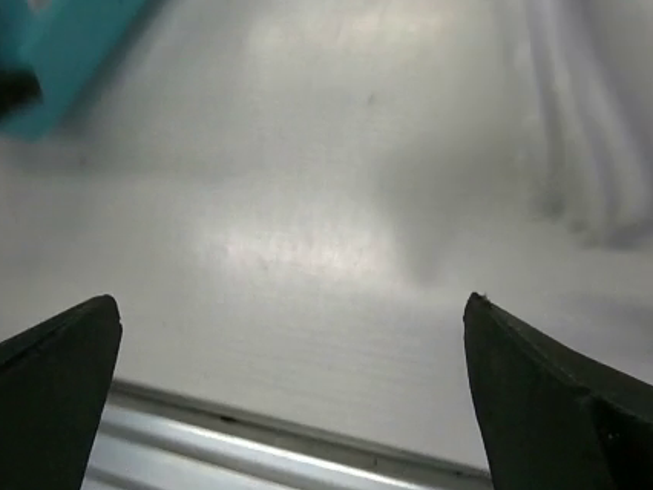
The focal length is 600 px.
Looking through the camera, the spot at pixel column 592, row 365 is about 0.100m away.
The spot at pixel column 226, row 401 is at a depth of 0.275m.
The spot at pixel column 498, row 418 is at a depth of 0.122m.
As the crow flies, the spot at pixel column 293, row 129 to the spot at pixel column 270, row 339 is 0.090m.
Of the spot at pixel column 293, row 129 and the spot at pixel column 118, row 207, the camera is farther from the spot at pixel column 118, row 207.
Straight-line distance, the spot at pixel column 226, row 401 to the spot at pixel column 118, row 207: 0.104m.
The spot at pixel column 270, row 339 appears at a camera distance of 0.260m.
